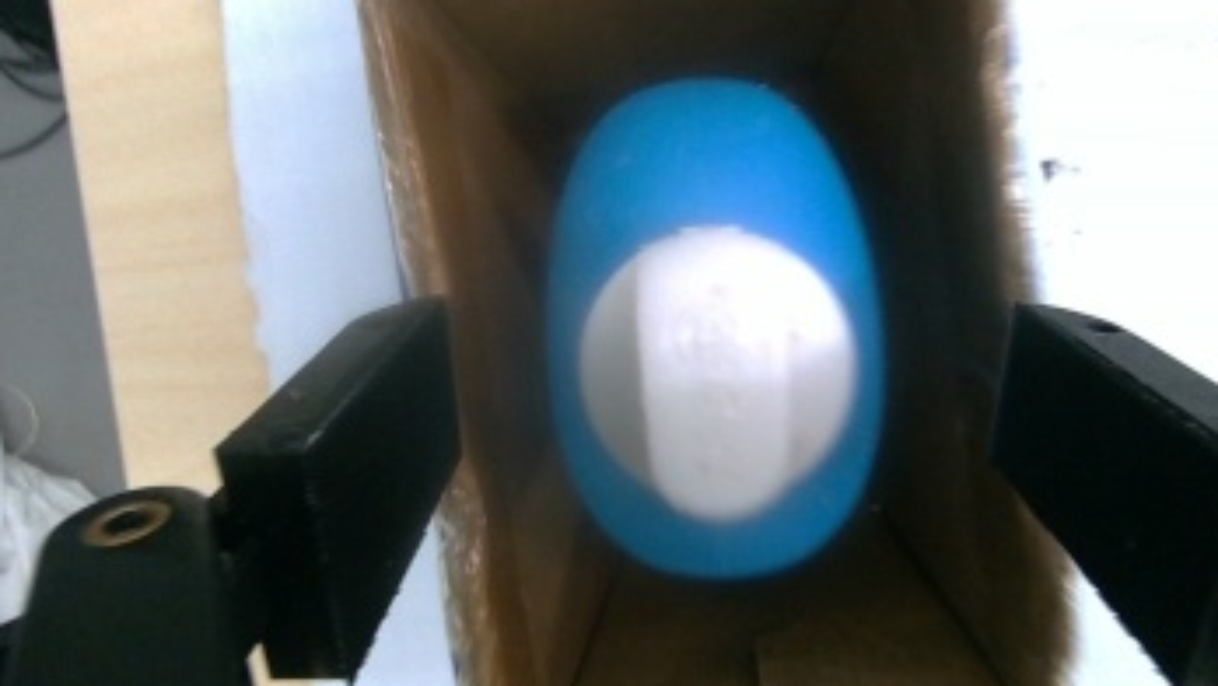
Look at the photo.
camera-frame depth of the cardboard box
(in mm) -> 157 mm.
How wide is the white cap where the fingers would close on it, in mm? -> 32 mm.
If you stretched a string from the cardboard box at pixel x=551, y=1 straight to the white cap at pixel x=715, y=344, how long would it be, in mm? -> 105 mm.
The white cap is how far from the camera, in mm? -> 83 mm.
